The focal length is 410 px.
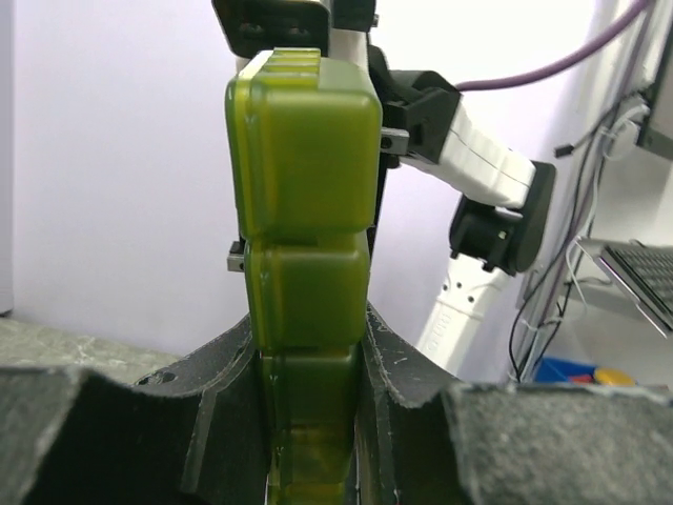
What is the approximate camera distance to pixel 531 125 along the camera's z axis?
73.6 centimetres

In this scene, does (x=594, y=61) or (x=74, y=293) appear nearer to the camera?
(x=594, y=61)

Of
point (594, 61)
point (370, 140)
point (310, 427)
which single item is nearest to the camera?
point (370, 140)

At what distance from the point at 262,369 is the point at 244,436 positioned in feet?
0.059

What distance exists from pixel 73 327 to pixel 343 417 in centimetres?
90.9

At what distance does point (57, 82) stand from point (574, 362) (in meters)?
1.158

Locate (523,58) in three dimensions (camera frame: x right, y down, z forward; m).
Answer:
(0.328, -0.343, 0.711)

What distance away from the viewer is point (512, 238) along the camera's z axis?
0.450 metres

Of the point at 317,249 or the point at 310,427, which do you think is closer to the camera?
the point at 317,249

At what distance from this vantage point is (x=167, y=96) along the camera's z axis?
716mm

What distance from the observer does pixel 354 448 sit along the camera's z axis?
11.3 cm

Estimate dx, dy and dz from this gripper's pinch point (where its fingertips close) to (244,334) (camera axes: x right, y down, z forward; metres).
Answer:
(-0.017, 0.002, -0.046)

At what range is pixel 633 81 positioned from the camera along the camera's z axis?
636mm

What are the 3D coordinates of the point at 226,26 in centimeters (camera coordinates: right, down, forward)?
(-4.2, -8.8, 15.7)

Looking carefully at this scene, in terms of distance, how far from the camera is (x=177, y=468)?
2.26 inches

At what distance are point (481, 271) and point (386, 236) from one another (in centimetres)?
30.2

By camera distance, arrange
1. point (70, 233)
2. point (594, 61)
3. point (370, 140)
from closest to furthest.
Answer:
point (370, 140)
point (594, 61)
point (70, 233)

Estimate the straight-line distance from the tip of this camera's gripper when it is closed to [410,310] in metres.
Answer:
0.665

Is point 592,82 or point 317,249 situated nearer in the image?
point 317,249

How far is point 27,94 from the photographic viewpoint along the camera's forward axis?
0.727 metres

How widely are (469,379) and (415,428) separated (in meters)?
0.848

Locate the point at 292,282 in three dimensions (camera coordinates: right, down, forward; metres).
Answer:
(-0.009, 0.006, 0.088)

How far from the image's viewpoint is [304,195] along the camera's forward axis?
80 millimetres

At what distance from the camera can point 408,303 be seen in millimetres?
787

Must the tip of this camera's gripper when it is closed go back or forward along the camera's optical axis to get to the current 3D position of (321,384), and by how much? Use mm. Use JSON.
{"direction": "back", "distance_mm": 48}

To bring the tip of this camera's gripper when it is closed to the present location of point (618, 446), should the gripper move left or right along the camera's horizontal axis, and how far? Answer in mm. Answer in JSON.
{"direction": "right", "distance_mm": 28}

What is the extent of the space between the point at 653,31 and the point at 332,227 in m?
0.795
